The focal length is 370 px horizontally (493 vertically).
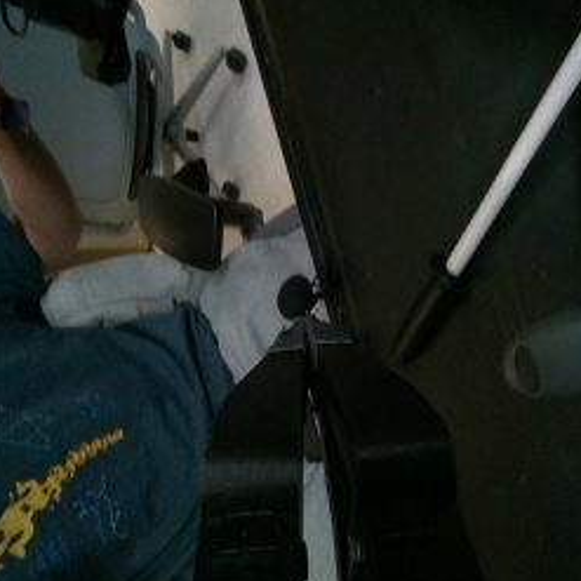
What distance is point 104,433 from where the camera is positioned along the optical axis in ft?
1.440

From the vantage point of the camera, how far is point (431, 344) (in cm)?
23.9

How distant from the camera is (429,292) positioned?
0.746ft

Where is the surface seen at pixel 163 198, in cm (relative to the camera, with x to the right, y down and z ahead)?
(-19.6, -10.6, 56.9)

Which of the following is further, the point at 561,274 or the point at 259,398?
the point at 561,274

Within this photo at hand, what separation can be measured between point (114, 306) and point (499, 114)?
0.532m

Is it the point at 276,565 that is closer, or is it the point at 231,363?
the point at 276,565

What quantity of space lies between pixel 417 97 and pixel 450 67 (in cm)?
2.3

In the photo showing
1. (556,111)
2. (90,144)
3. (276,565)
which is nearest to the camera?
(276,565)

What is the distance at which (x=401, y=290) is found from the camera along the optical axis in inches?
9.95

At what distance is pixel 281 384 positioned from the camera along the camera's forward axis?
9.4 centimetres

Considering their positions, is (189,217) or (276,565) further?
(189,217)

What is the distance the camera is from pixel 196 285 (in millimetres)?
612

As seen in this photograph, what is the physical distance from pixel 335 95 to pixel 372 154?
52 millimetres

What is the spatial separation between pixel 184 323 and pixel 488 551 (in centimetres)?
46.0

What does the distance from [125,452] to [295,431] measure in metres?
0.432

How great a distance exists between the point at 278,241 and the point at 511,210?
0.354 meters

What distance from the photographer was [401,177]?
25.0 cm

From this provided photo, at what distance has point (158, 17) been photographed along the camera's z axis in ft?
5.915

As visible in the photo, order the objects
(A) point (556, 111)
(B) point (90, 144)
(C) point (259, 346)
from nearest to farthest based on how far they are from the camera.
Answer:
(A) point (556, 111)
(C) point (259, 346)
(B) point (90, 144)

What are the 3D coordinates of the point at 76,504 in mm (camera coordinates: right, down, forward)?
(-227, 170, 387)

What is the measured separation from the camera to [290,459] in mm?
72

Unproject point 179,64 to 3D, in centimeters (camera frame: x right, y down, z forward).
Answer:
(-50.4, -77.2, 167.1)
